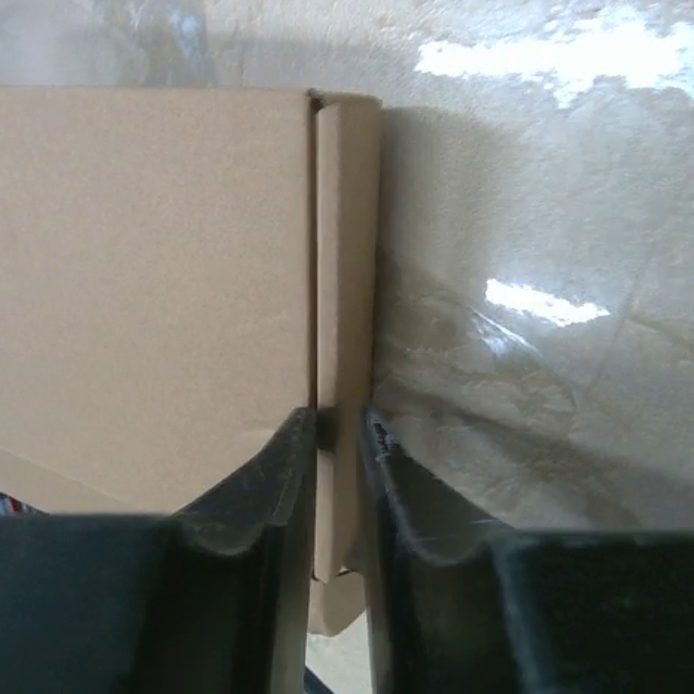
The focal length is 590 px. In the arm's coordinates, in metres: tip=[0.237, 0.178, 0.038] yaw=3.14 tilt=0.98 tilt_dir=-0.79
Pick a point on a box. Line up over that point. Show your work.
Box: pixel (139, 265)
Going straight down, the gripper lands at: (408, 391)
Offset right in the image ≈ -0.061 m
Offset up in the image ≈ 0.035 m
Image right, in the arm's axes = (cos(yaw), sin(yaw)) = (cos(3.14), sin(3.14)) = (-1.000, 0.002)
Image up, in the arm's axes = (-sin(yaw), cos(yaw)) = (-0.002, -1.000)
Move = offset right · image right + offset up · image up = -0.061 · (-1.000, 0.002) + 0.035 · (-0.002, -1.000) = (0.061, -0.035) m
Target = tip + move = (0.237, 0.178) + (0.061, -0.035) = (0.298, 0.143) m
Length of the move = √(0.061² + (-0.035)²) = 0.070 m
Lined up before moving (within 0.02 m)? 0.070 ≥ 0.02, so no
